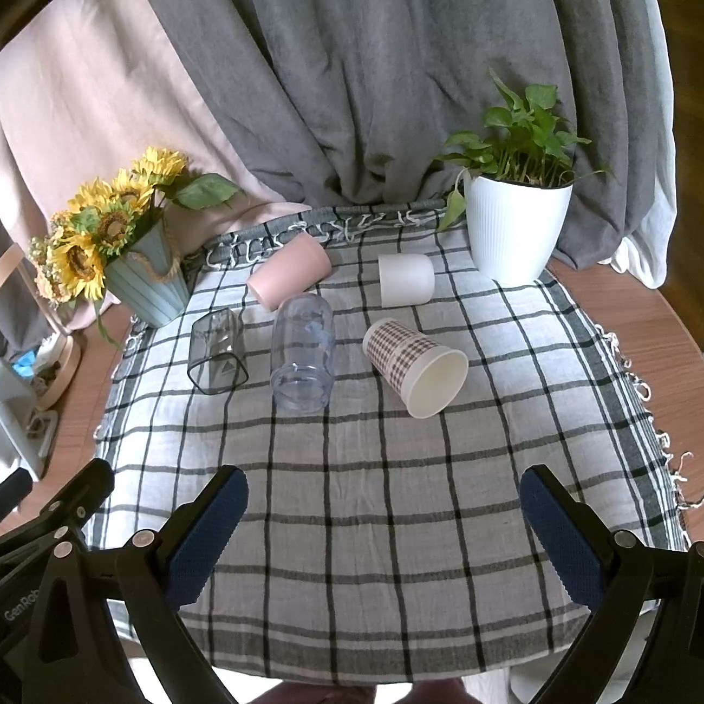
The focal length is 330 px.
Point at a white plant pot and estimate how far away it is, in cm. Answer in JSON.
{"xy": [518, 227], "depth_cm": 34.2}
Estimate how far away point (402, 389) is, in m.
0.292
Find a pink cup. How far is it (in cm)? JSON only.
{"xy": [289, 271], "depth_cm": 41.6}
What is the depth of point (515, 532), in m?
0.246
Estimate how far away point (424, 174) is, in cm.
47.1
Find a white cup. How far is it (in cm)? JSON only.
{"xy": [407, 280], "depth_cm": 37.6}
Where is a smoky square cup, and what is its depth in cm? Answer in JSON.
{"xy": [216, 351], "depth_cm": 33.6}
